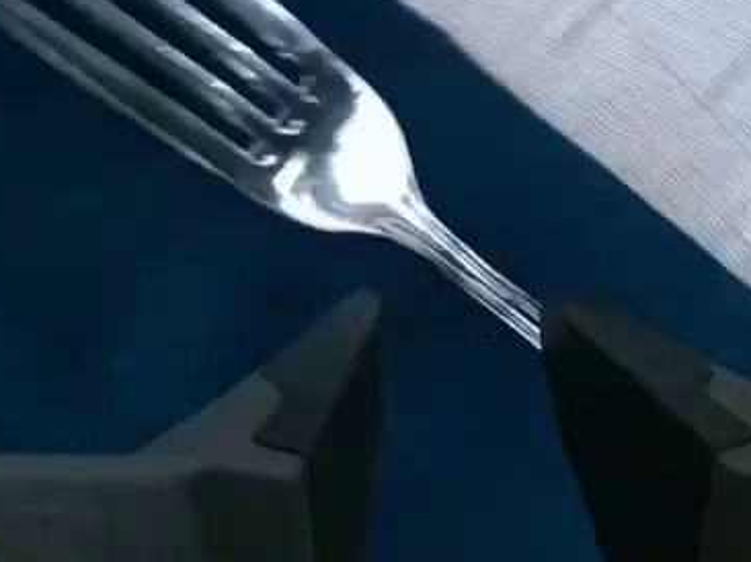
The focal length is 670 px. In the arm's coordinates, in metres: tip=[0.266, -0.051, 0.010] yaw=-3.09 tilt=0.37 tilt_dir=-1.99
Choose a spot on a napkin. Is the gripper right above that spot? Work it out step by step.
Napkin: pixel (58, 284)
Going straight down, the gripper lands at: (448, 303)
Offset right in the image ≈ -0.068 m
Offset up in the image ≈ 0.005 m
Image right, in the arm's axes = (cos(yaw), sin(yaw)) = (cos(-3.09), sin(-3.09)) = (-0.999, -0.052)
Image up, in the arm's axes = (-sin(yaw), cos(yaw)) = (0.052, -0.999)
Move = offset right * image right + offset up * image up = -0.068 * (-0.999, -0.052) + 0.005 * (0.052, -0.999) = (0.068, -0.001) m
New position = tip + move = (0.266, -0.051) + (0.068, -0.001) = (0.334, -0.052) m
Distance to move = sqrt(0.068^2 + (-0.001)^2) = 0.068 m
Lined up (within 0.02 m)? 0.068 >= 0.02, so no
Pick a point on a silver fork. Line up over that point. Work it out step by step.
Silver fork: pixel (319, 163)
Going straight down, the gripper lands at: (448, 303)
Offset right in the image ≈ -0.023 m
Offset up in the image ≈ 0.025 m
Image right, in the arm's axes = (cos(yaw), sin(yaw)) = (cos(-3.09), sin(-3.09)) = (-0.999, -0.052)
Image up, in the arm's axes = (-sin(yaw), cos(yaw)) = (0.052, -0.999)
Move = offset right * image right + offset up * image up = -0.023 * (-0.999, -0.052) + 0.025 * (0.052, -0.999) = (0.024, -0.024) m
New position = tip + move = (0.266, -0.051) + (0.024, -0.024) = (0.290, -0.075) m
Distance to move = sqrt(0.024^2 + (-0.024)^2) = 0.034 m
Already lined up (within 0.02 m)? 0.034 >= 0.02, so no
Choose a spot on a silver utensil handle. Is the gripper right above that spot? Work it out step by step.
Silver utensil handle: pixel (419, 230)
Going straight down, the gripper lands at: (448, 303)
Offset right in the image ≈ -0.005 m
Offset up in the image ≈ 0.013 m
Image right, in the arm's axes = (cos(yaw), sin(yaw)) = (cos(-3.09), sin(-3.09)) = (-0.999, -0.052)
Image up, in the arm's axes = (-sin(yaw), cos(yaw)) = (0.052, -0.999)
Move = offset right * image right + offset up * image up = -0.005 * (-0.999, -0.052) + 0.013 * (0.052, -0.999) = (0.006, -0.013) m
New position = tip + move = (0.266, -0.051) + (0.006, -0.013) = (0.272, -0.064) m
Distance to move = sqrt(0.006^2 + (-0.013)^2) = 0.014 m
Lined up (within 0.02 m)? 0.014 < 0.02, so yes
